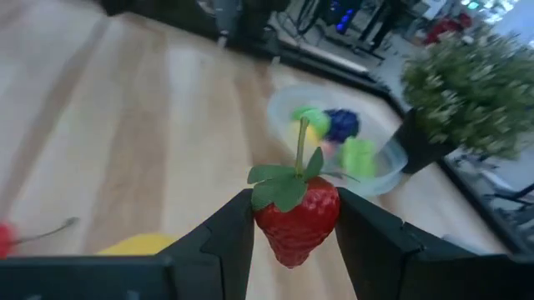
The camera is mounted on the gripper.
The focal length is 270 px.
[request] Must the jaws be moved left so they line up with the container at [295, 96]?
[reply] no
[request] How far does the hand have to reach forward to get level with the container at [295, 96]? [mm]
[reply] 271
